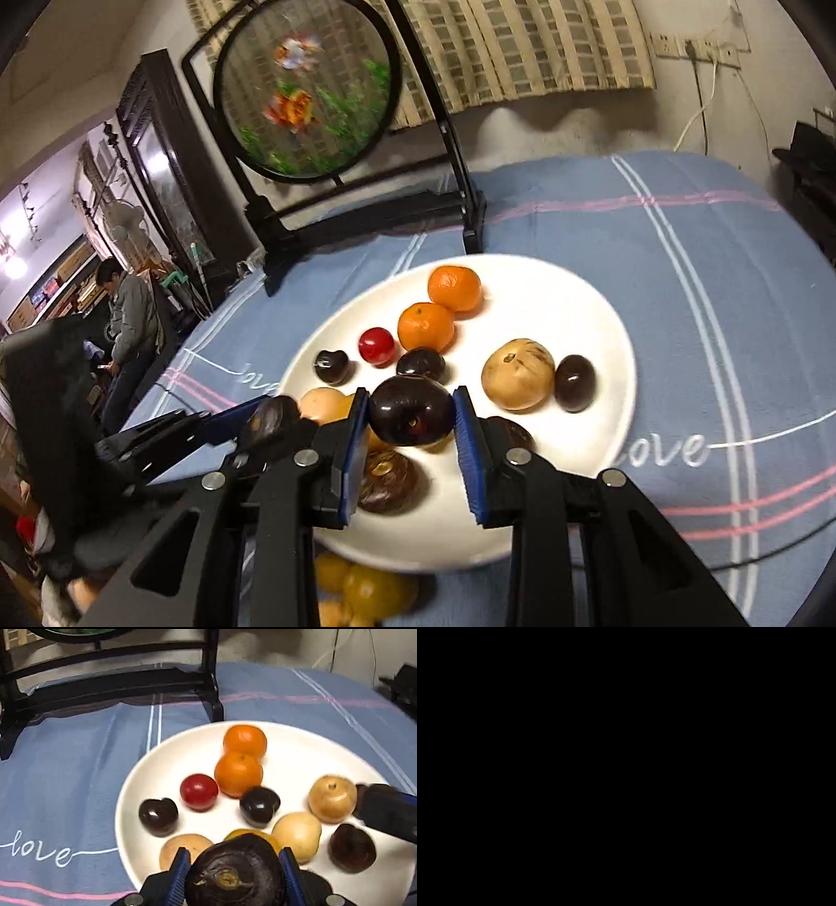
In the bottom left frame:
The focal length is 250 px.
Q1. How wide should I open the fingers to get around the red cherry-like fruit at 198,792, in centimeters?
A1. Roughly 3.4 cm

Q2. The red cherry-like fruit at 198,792 is how far from the camera, in centimeters?
A2. Roughly 20.9 cm

Q3. Which one is farther, camera-wise: the tan fruit at 332,799 or the dark brown round fruit at 236,893?
A3. The tan fruit

Q4. Looking at this photo, what's the depth of the white plate at 316,742, in centimeters?
A4. Roughly 28.8 cm

